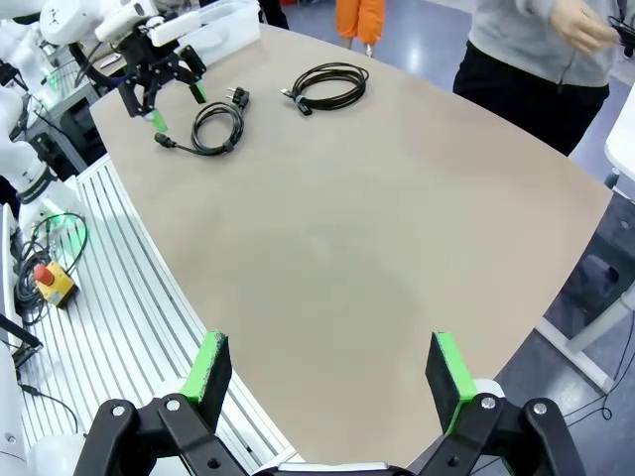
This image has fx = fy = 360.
From the viewpoint of this photo, pixel [81, 114] is two hundred forty-nine centimetres away.
Pixel [544, 154] appears at a camera distance of fifty-one centimetres.
The distance between the lens and pixel [55, 187] is seventy-eight centimetres.
Pixel [501, 307] is at a depth of thirty-eight centimetres.
